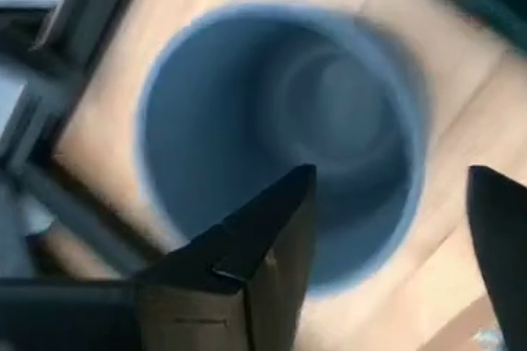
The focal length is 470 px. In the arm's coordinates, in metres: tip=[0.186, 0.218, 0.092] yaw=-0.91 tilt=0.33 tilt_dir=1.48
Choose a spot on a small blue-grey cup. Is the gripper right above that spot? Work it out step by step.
Small blue-grey cup: at (284, 137)
Going straight down, the gripper lands at: (416, 119)
Error right in the picture ≈ -0.062 m
Error up in the picture ≈ -0.010 m
Picture right, in the arm's axes = (cos(yaw), sin(yaw)) = (cos(-0.91), sin(-0.91)) = (0.614, -0.790)
Picture up, in the arm's axes = (-sin(yaw), cos(yaw)) = (0.790, 0.614)
Move = error right × picture right + error up × picture up = -0.062 × (0.614, -0.790) + (-0.010) × (0.790, 0.614) = (-0.046, 0.043) m
New position = tip + move = (0.186, 0.218) + (-0.046, 0.043) = (0.140, 0.261) m
Distance to move = √((-0.046)² + 0.043²) = 0.063 m
Lined up (within 0.02 m)? 0.063 ≥ 0.02, so no
